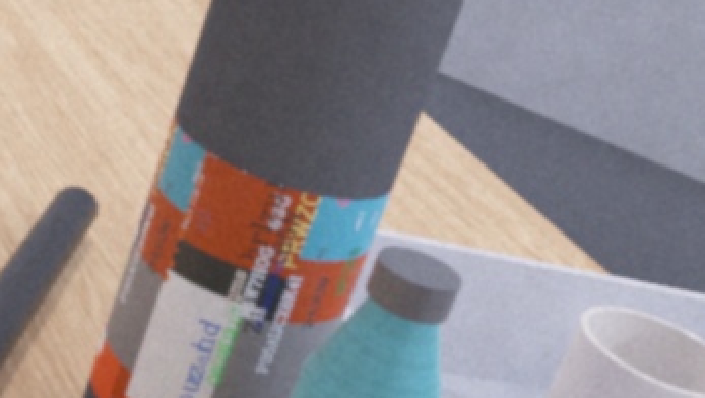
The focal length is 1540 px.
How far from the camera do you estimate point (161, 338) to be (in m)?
0.580

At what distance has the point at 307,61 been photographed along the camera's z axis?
536mm

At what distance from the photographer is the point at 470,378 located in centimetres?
82.6

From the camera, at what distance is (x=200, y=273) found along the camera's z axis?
22.33 inches

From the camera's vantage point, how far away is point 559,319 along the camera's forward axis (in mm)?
828

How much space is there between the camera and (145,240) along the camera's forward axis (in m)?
0.586

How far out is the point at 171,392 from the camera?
0.583 m

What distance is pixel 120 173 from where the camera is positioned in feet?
3.062

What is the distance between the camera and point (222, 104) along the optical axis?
1.811 ft
